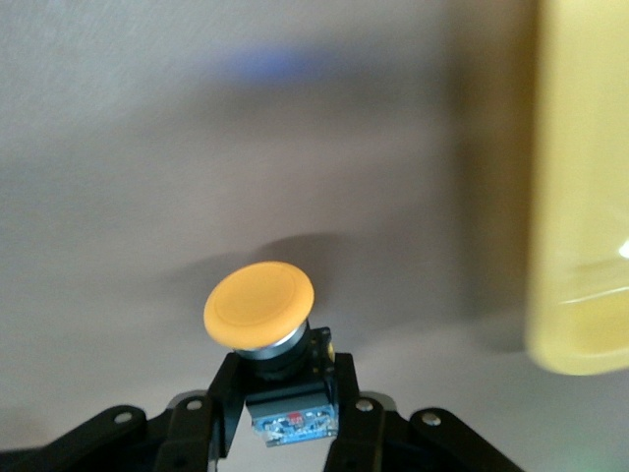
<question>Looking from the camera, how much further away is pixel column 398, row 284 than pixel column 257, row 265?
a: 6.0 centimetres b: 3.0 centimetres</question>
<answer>b</answer>
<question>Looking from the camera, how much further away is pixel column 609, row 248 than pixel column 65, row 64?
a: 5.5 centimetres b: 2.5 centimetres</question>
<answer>a</answer>
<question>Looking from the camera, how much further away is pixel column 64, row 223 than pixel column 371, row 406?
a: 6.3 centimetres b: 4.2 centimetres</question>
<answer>b</answer>
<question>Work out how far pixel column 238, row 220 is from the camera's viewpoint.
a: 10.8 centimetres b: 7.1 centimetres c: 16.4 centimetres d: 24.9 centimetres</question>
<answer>c</answer>
